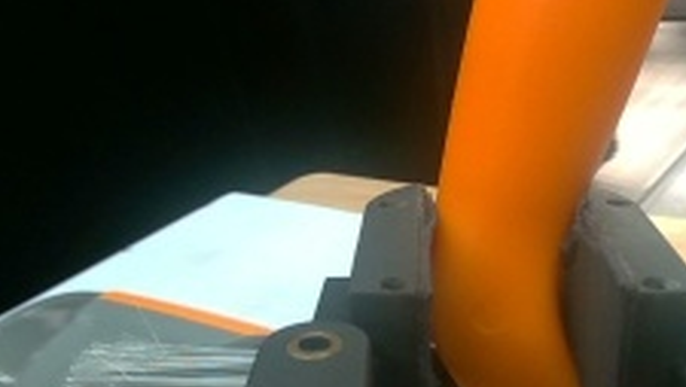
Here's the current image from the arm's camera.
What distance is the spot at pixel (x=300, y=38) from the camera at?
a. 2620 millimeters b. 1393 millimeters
b. 1393 millimeters
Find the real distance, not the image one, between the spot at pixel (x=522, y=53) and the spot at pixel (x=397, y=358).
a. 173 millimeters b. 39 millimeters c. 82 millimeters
b. 39 millimeters
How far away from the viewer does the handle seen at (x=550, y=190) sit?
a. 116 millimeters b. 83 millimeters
b. 83 millimeters
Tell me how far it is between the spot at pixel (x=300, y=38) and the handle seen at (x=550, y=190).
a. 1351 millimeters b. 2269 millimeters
a. 1351 millimeters
